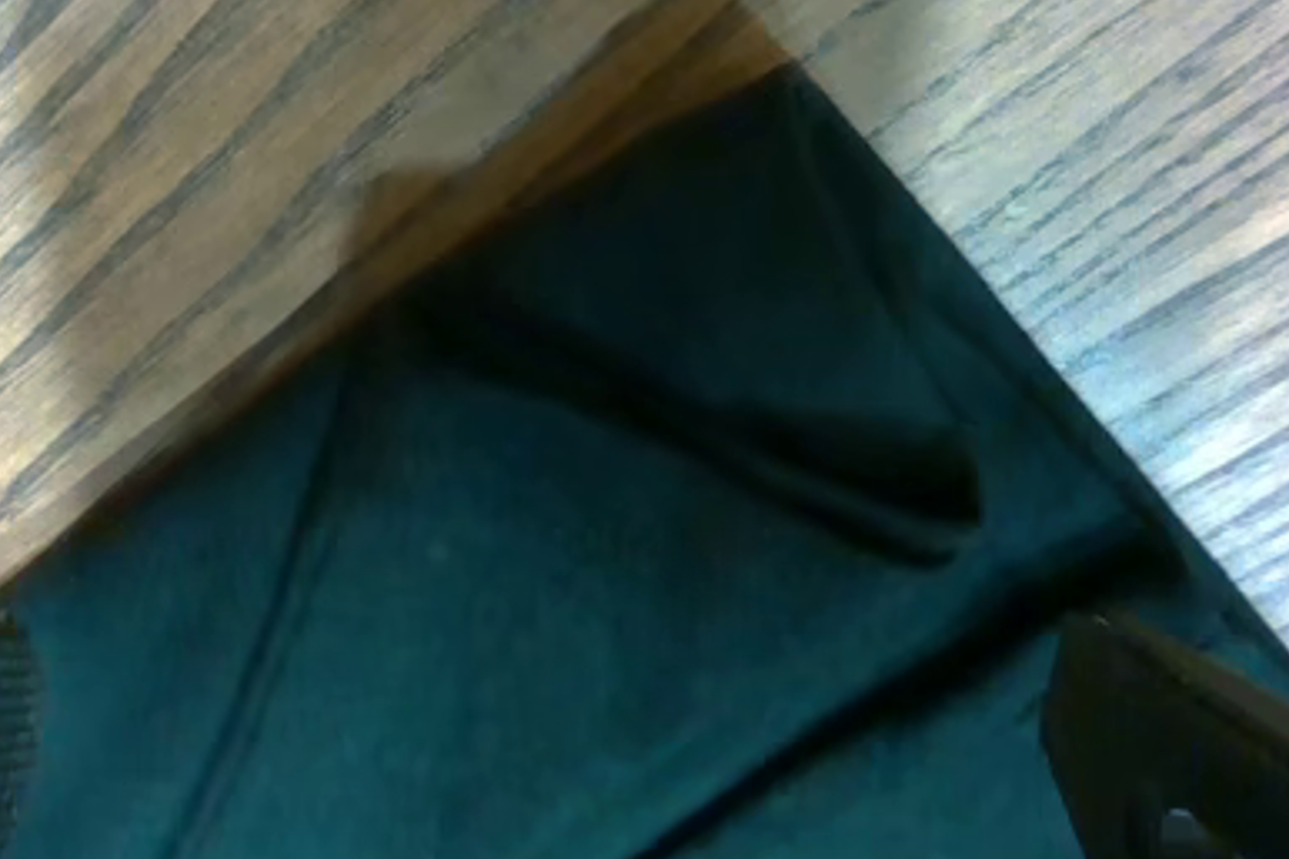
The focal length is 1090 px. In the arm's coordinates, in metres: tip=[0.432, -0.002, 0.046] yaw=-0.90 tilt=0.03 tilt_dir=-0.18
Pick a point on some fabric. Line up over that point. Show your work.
Fabric: pixel (592, 596)
Spot straight below the gripper: (532, 381)
Error right in the image ≈ 0.008 m
Error up in the image ≈ -0.035 m
Image right, in the arm's axes = (cos(yaw), sin(yaw)) = (cos(-0.90), sin(-0.90)) = (0.622, -0.783)
Image up, in the arm's axes = (-sin(yaw), cos(yaw)) = (0.783, 0.622)
Move = error right × image right + error up × image up = 0.008 × (0.622, -0.783) + (-0.035) × (0.783, 0.622) = (-0.022, -0.028) m
New position = tip + move = (0.432, -0.002) + (-0.022, -0.028) = (0.410, -0.030) m
Distance to move = √((-0.022)² + (-0.028)²) = 0.036 m
Lined up to begin with (within 0.02 m)? 0.036 ≥ 0.02, so no
